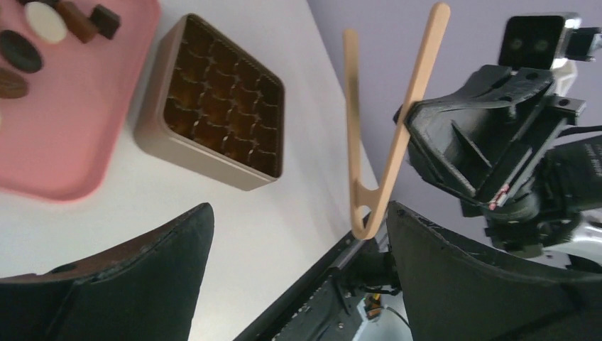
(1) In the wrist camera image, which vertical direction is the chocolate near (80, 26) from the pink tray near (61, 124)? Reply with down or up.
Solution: up
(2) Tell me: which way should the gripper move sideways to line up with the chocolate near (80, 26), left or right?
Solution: left
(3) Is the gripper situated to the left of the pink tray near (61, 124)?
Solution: no
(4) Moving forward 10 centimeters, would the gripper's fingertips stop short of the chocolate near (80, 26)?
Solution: yes
